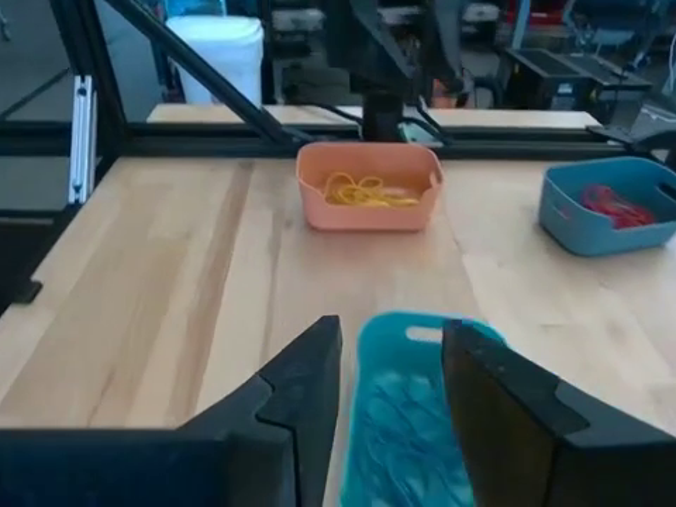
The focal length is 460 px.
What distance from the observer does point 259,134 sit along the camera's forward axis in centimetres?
60.6

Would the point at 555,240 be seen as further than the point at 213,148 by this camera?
No

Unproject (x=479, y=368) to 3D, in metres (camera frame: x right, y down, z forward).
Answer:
(0.025, 0.020, 0.080)

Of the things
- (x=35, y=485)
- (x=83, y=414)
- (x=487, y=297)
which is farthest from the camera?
(x=487, y=297)

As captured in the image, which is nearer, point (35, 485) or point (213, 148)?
point (35, 485)

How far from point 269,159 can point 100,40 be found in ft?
0.782

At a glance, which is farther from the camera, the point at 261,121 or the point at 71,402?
the point at 261,121

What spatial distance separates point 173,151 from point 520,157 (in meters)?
0.479

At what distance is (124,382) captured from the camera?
345 mm

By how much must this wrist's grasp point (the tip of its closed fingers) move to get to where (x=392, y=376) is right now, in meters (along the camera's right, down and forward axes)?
(0.027, 0.072, 0.229)

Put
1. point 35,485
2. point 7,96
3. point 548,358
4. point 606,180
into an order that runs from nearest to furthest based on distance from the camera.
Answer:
point 35,485 → point 548,358 → point 606,180 → point 7,96

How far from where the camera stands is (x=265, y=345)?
374 millimetres

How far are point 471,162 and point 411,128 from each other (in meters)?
0.096

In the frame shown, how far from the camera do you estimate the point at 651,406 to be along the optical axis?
0.335 metres

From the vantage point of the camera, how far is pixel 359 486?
0.907ft

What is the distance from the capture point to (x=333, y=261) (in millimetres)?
460

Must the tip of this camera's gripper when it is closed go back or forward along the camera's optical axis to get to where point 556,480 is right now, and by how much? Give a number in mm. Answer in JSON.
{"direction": "back", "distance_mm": 51}

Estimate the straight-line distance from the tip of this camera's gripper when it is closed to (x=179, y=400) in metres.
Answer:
0.274

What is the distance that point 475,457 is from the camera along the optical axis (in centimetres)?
8.3

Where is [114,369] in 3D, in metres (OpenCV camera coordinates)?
(-0.172, 0.090, 0.354)

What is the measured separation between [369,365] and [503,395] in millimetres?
266

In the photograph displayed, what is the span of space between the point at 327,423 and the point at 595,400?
0.044 metres

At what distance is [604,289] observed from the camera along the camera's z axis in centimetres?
43.5

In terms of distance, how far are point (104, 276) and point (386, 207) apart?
28.2 cm

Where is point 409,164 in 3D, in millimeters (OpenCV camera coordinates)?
(84, -105, 537)

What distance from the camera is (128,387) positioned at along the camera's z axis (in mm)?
342

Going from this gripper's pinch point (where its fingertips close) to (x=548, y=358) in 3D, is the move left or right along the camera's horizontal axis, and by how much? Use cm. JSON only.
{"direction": "right", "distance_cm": 16.0}
